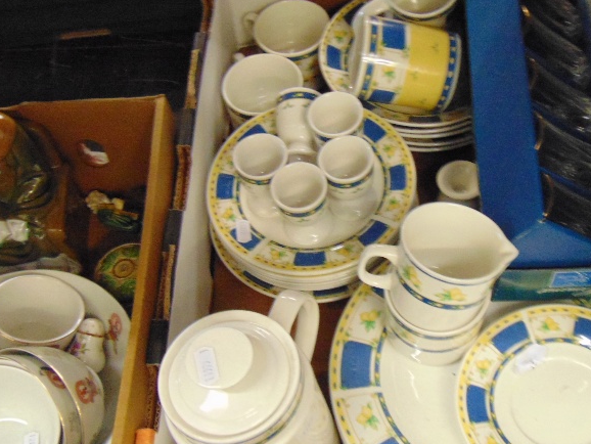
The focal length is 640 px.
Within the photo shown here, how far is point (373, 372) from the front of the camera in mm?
752

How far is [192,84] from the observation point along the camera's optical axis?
88cm

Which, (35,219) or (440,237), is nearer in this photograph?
(440,237)

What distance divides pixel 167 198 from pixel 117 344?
197mm

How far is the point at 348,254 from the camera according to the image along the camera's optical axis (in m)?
0.79

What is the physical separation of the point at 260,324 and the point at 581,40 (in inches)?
24.3

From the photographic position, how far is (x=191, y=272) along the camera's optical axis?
0.82 meters

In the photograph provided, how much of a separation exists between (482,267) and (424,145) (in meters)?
0.28

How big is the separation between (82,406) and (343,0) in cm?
73

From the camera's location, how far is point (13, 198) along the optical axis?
0.88m

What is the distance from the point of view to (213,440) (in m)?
0.54

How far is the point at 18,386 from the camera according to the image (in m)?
0.74

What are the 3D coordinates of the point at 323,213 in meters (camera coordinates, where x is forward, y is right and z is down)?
(0.80, 0.04, -0.01)

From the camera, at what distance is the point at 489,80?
78 centimetres

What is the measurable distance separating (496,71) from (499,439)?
431 mm

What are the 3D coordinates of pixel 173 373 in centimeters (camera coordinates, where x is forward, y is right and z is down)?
(56, -10, 13)

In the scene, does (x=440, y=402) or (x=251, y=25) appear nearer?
(x=440, y=402)

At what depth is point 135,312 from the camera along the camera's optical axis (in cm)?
71

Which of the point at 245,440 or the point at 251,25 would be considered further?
the point at 251,25

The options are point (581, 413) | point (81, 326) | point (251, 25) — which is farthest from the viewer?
point (251, 25)

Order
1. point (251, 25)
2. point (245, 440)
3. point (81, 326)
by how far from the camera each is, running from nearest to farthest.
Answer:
point (245, 440), point (81, 326), point (251, 25)

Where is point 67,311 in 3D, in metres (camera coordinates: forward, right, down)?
(0.84, -0.28, 0.11)

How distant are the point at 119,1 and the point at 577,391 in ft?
2.92
